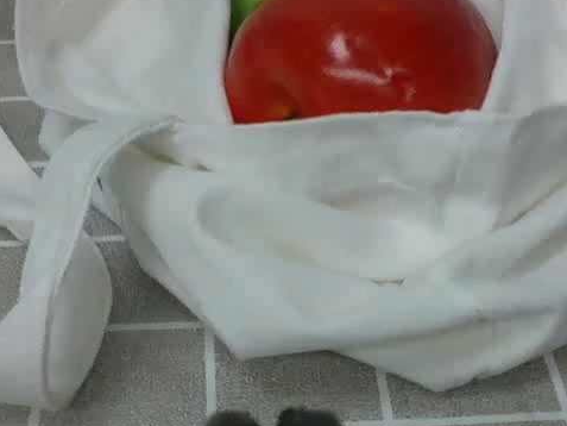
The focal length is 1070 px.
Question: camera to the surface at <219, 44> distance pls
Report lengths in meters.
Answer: 0.335

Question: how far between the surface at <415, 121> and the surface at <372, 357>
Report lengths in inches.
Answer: 2.4

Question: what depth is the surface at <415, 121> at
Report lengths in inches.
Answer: 10.8

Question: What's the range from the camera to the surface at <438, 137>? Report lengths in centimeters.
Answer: 27.5

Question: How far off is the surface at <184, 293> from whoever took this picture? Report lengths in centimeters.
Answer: 28.5

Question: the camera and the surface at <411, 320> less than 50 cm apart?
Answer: Yes

